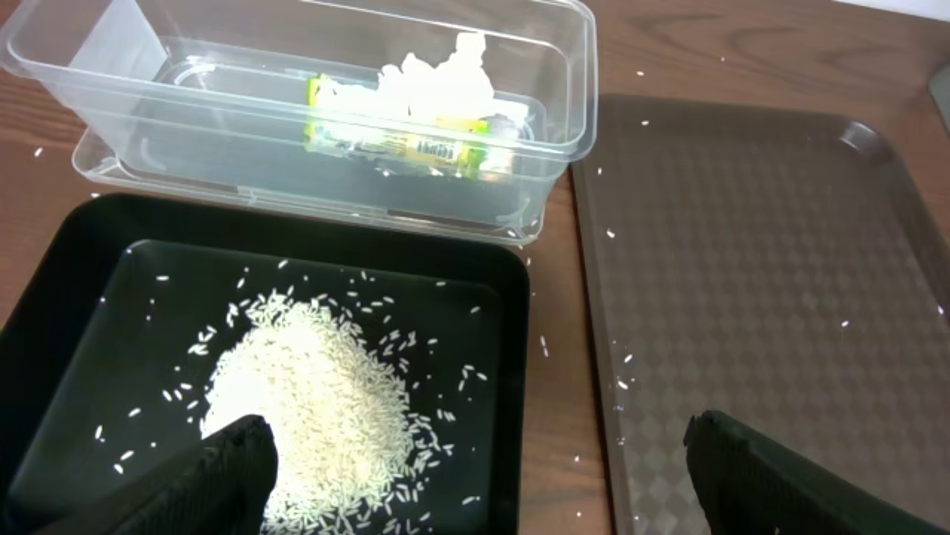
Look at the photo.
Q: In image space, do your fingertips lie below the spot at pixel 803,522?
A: no
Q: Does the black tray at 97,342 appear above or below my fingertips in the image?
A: above
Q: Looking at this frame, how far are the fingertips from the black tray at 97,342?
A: 29.5 cm
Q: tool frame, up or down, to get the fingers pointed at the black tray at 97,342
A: down
